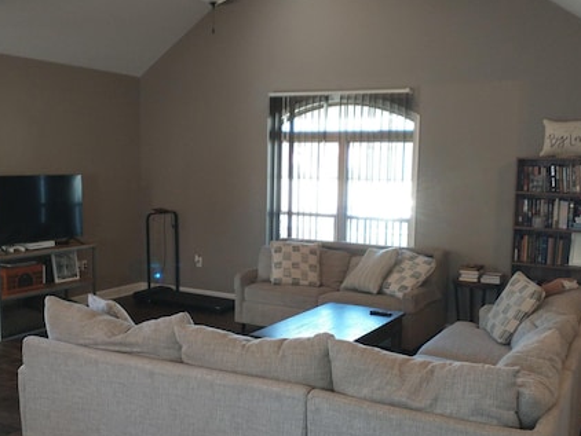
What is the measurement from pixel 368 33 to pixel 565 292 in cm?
340

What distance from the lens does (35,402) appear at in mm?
3607

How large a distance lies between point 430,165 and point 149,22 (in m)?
3.35

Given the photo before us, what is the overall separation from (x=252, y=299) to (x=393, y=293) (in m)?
1.34

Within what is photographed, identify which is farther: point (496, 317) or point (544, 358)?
point (496, 317)

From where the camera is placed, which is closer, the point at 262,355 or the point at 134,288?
the point at 262,355

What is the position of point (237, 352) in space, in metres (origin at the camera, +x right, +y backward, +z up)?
(-0.25, -3.14, -0.63)

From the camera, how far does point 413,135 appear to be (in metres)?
6.65

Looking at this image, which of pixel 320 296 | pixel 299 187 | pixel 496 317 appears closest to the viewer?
pixel 496 317

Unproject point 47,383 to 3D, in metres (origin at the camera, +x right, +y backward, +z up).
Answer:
(-1.29, -3.54, -0.88)

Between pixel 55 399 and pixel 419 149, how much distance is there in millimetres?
4285

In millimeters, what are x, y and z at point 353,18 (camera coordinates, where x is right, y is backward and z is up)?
(626, -6892, 2002)

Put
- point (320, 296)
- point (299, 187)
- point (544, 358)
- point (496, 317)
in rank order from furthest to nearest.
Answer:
point (299, 187), point (320, 296), point (496, 317), point (544, 358)

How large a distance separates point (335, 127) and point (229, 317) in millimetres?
2257

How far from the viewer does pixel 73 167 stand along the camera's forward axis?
7.39 metres

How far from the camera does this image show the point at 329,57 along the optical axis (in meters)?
7.06

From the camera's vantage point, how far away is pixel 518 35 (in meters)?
6.12

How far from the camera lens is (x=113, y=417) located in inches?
132

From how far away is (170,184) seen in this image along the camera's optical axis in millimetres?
8205

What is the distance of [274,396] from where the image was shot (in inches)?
116

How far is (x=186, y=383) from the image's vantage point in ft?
10.3

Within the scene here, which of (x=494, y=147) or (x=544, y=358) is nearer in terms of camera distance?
(x=544, y=358)

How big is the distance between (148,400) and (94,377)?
0.34 m
